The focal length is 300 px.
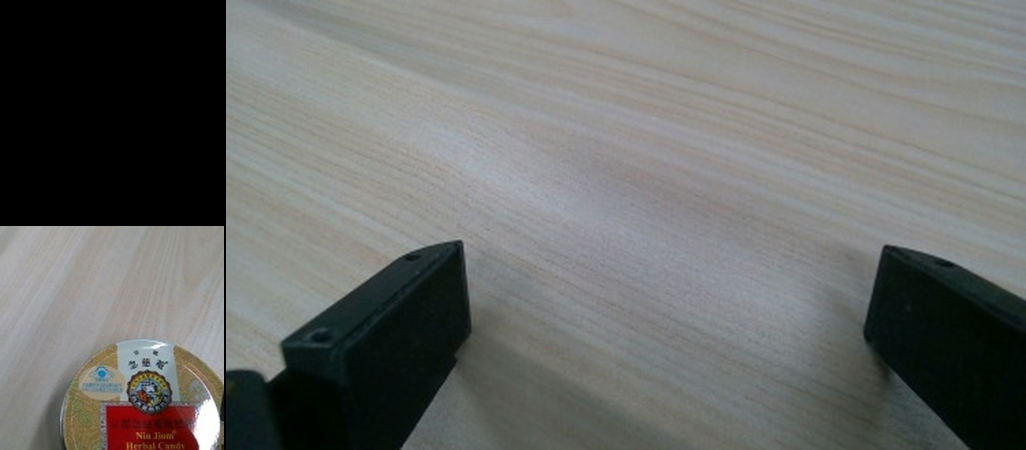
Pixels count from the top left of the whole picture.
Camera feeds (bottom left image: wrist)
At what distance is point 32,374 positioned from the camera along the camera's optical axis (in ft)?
0.462

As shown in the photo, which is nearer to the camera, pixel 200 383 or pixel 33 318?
pixel 200 383

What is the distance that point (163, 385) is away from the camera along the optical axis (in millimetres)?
124

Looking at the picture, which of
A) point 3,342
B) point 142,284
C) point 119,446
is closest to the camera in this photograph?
point 119,446

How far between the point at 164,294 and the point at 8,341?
0.090m

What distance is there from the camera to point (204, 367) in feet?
0.426

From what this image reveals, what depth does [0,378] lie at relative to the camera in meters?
0.138

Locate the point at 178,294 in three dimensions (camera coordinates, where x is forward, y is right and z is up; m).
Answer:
(0.175, 0.037, 0.024)

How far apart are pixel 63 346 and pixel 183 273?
3.36 inches

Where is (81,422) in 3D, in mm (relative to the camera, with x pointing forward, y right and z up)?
(112, -12, -32)

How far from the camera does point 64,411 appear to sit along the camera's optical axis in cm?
11.3

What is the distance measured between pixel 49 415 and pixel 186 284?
0.108 metres

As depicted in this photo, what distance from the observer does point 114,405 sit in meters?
0.116

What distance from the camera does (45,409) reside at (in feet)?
0.442

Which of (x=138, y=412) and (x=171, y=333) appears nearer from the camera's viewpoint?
(x=138, y=412)

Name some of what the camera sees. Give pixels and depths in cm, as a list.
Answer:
- round gold candy tin (150, 426): 11.5 cm

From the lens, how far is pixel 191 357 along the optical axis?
0.429 ft

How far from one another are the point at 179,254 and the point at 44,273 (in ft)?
0.271
